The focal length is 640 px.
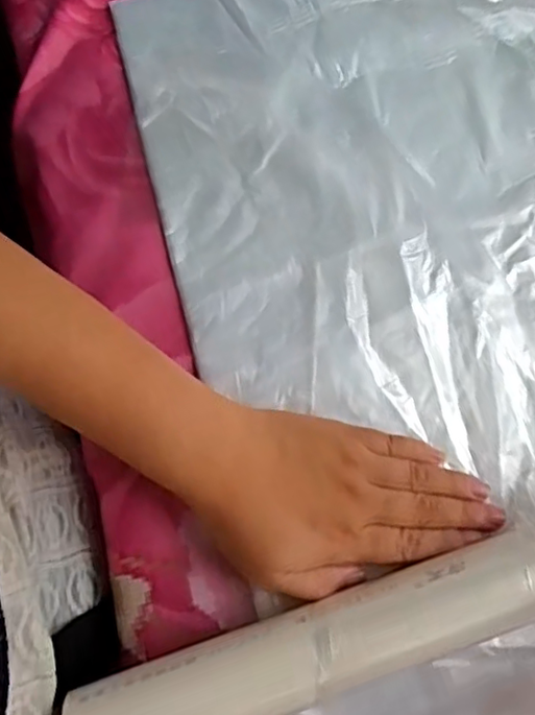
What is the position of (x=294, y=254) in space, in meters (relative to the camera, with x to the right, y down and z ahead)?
(0.017, -0.064, 0.385)

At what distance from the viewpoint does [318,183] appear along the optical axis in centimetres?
38.3

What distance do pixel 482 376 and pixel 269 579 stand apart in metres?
0.16

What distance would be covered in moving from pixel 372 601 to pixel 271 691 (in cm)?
6.0

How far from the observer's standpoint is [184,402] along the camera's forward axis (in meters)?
0.32

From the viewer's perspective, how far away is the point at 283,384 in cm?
37.3

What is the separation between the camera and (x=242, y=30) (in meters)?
0.42

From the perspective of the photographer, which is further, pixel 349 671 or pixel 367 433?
pixel 367 433

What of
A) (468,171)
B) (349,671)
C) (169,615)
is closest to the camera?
(349,671)

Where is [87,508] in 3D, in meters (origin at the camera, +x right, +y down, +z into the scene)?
(-0.105, 0.085, 0.394)

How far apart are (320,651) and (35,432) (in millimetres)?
195

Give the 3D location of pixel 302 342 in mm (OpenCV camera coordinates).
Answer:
(21, -10, 376)

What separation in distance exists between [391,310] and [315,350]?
0.05 metres

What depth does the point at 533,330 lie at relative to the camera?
37.5 cm

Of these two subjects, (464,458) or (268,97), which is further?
(268,97)

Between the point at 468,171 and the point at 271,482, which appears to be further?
the point at 468,171

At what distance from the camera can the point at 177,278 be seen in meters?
0.39

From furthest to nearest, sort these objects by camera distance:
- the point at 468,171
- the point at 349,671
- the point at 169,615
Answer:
the point at 468,171 > the point at 169,615 > the point at 349,671

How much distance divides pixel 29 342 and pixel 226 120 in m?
0.21

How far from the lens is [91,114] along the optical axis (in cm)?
41.0

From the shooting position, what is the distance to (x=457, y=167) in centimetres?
39.3

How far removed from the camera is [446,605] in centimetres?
32.5

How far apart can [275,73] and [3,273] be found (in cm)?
22.8
